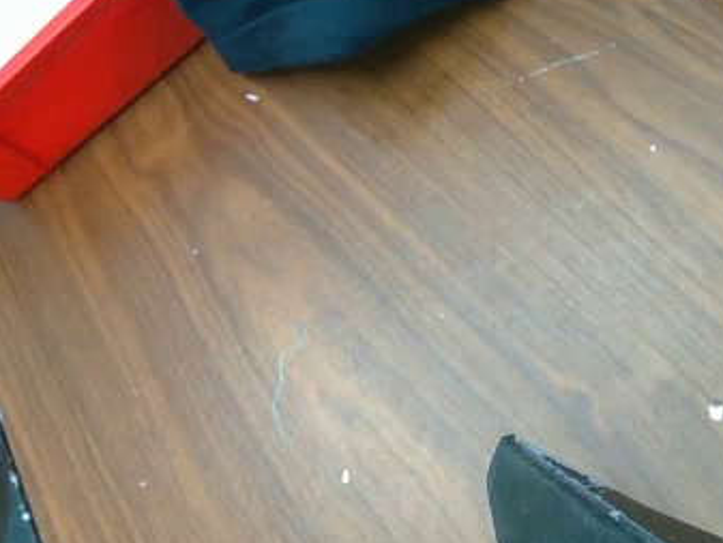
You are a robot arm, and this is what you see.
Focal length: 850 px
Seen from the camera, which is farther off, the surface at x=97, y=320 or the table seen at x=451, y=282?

surface at x=97, y=320

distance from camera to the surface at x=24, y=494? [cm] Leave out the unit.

43

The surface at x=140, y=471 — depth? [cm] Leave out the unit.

40

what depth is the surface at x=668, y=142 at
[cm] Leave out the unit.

34

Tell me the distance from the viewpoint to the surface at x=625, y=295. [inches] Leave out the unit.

13

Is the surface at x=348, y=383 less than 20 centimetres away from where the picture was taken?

no

